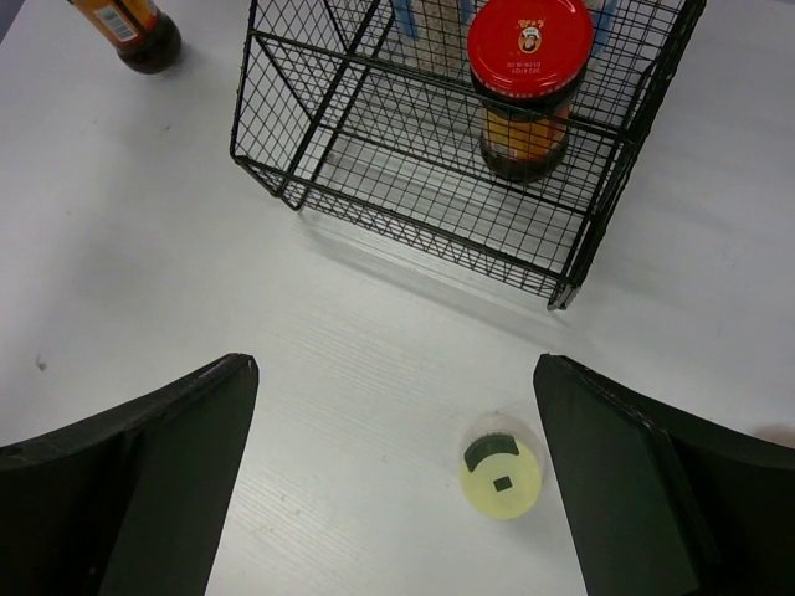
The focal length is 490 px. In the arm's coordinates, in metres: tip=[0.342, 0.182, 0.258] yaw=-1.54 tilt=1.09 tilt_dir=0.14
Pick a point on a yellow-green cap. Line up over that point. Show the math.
Yellow-green cap: at (501, 478)
Where the gripper would land: (463, 391)
Offset right in the picture ≈ 0.028 m
Offset up in the picture ≈ -0.053 m
Picture right, in the arm's axes = (cos(yaw), sin(yaw)) = (cos(-1.54), sin(-1.54)) = (0.031, -1.000)
Picture up, in the arm's axes = (-sin(yaw), cos(yaw)) = (1.000, 0.031)
Move = offset right · picture right + offset up · picture up = 0.028 · (0.031, -1.000) + (-0.053) · (1.000, 0.031) = (-0.052, -0.030) m
Goal = tip + move = (0.342, 0.182) + (-0.052, -0.030) = (0.290, 0.152) m
Length of the move = √((-0.052)² + (-0.030)²) = 0.060 m
Lined up to begin with (within 0.02 m)? 0.060 ≥ 0.02, so no
